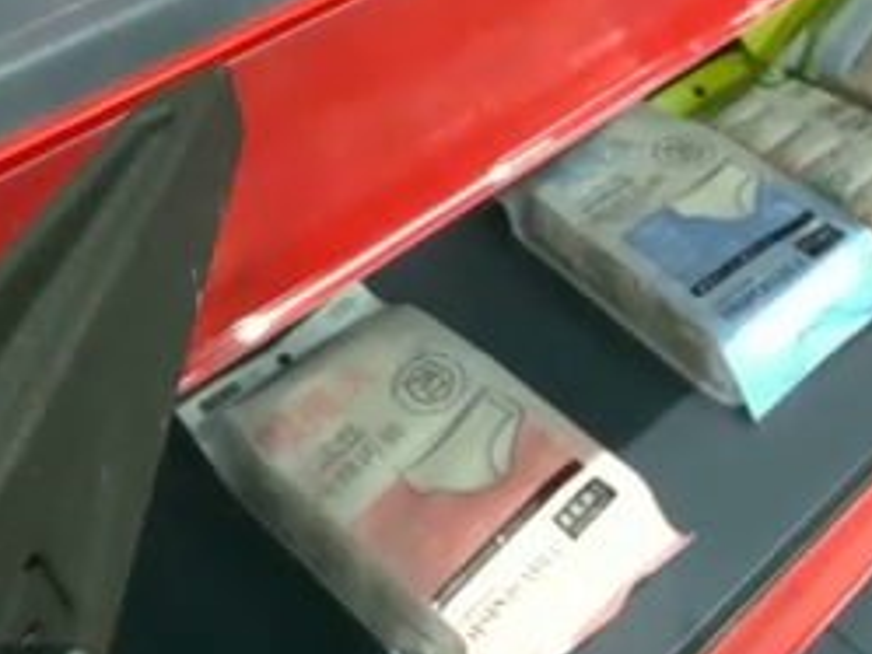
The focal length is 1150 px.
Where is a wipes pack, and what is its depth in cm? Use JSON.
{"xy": [726, 264], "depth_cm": 61.1}
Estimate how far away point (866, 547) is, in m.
0.584
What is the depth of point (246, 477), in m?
0.556
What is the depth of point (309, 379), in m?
0.580
